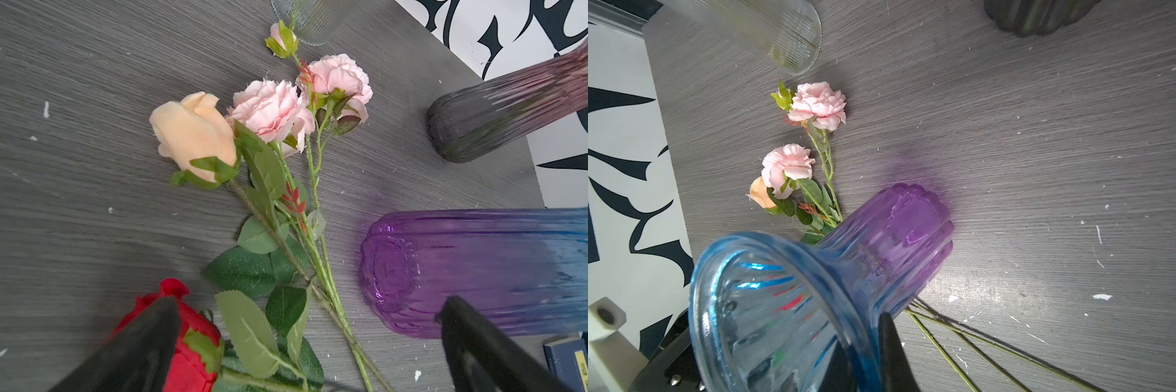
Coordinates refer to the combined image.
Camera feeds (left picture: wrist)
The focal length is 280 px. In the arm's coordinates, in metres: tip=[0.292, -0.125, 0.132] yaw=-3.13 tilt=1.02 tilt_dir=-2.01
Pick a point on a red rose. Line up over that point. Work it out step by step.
Red rose: pixel (191, 357)
Spot straight below the gripper: (222, 305)
Gap right in the image ≈ -0.013 m
Gap up in the image ≈ -0.021 m
Image right, in the arm's axes = (cos(yaw), sin(yaw)) = (cos(-3.13), sin(-3.13)) = (-1.000, -0.012)
Image up, in the arm's axes = (-sin(yaw), cos(yaw)) = (0.012, -1.000)
Move = gap right * image right + gap up * image up = -0.013 * (-1.000, -0.012) + (-0.021) * (0.012, -1.000) = (0.013, 0.021) m
Target = tip + move = (0.292, -0.125) + (0.013, 0.021) = (0.305, -0.104) m
Length of the move = sqrt(0.013^2 + 0.021^2) = 0.025 m
Already lined up (within 0.02 m)? 0.025 >= 0.02, so no
